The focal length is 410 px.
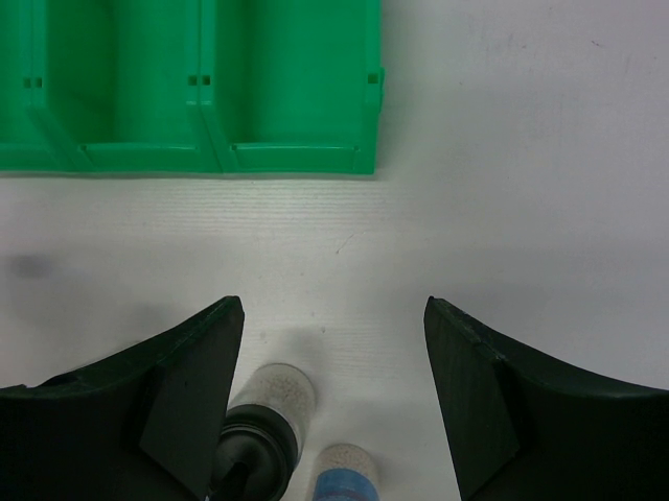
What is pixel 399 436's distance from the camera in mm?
352

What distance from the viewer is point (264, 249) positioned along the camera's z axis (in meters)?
0.355

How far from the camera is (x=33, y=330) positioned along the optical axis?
1.242ft

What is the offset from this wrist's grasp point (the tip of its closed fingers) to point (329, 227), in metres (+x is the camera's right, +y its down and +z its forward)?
(-0.001, -0.039, 0.200)

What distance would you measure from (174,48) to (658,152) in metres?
0.408

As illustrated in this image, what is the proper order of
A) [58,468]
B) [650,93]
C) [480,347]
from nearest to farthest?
1. [58,468]
2. [480,347]
3. [650,93]

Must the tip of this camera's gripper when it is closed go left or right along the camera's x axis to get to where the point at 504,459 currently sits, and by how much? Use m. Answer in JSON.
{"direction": "right", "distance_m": 0.033}

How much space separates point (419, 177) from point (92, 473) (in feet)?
1.027

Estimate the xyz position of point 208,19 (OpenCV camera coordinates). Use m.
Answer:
(-0.082, -0.153, 0.272)

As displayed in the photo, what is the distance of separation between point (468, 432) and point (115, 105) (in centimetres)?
38.2

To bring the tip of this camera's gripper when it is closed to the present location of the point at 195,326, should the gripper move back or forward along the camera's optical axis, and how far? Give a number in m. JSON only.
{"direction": "back", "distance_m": 0.038}

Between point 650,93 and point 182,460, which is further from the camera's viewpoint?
point 650,93

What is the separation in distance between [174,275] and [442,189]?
0.243 meters

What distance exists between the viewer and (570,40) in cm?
32.6

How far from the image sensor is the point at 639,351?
0.331m

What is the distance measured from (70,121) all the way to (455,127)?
0.994 ft

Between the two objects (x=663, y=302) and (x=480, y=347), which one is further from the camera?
(x=663, y=302)

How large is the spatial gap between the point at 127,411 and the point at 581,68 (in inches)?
15.30

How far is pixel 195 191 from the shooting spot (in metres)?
0.359

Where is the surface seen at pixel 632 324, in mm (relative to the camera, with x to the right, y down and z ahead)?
(245, 61, 330)

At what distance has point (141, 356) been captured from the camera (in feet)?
0.296

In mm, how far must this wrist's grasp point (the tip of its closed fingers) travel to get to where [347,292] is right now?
203

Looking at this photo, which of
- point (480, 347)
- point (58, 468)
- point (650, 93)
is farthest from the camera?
point (650, 93)

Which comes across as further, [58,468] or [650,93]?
[650,93]

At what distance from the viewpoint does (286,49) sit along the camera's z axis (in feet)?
1.132

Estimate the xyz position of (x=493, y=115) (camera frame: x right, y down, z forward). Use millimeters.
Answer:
(133, -109, 334)

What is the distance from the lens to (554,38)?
0.327 meters
